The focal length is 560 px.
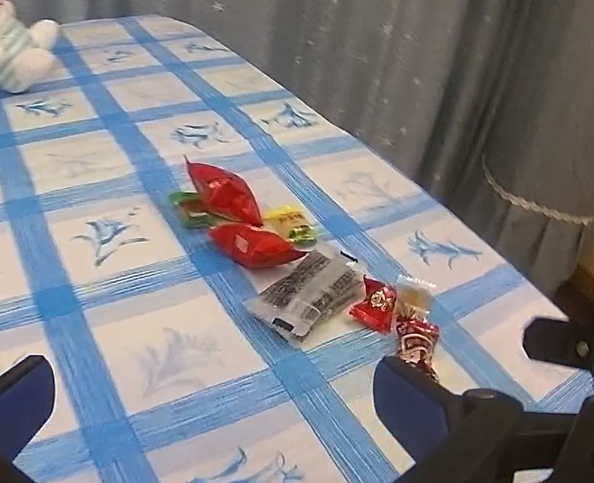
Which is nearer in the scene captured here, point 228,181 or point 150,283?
point 150,283

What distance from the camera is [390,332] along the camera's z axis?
14.66 inches

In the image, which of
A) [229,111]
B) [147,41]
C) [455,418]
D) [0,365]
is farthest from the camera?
[147,41]

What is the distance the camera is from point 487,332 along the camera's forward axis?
1.265ft

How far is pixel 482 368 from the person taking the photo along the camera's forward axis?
35.9cm

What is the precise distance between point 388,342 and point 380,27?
3.192 ft

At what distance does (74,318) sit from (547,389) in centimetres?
31.8

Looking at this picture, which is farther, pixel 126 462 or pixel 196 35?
pixel 196 35

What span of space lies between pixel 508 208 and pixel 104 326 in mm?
1225

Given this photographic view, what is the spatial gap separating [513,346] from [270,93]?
1.291 ft

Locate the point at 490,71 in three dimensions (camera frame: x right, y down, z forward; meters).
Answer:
(0.535, -0.450, 1.413)

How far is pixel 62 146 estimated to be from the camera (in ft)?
1.554

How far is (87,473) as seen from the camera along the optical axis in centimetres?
25.2

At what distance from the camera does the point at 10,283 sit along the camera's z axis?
1.110ft

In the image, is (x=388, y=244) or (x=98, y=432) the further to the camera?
(x=388, y=244)

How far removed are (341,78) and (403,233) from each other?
2.809 feet

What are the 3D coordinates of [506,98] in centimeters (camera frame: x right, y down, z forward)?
(54.7, -35.9, 134.6)

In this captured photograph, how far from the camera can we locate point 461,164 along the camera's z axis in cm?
160.3

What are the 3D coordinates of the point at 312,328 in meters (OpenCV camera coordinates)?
(0.010, 0.054, 0.349)

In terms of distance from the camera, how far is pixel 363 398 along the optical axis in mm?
325

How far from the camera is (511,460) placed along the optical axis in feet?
0.288

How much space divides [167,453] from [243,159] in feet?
0.991

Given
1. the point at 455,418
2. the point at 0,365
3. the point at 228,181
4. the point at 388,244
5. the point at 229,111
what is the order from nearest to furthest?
the point at 455,418
the point at 0,365
the point at 228,181
the point at 388,244
the point at 229,111
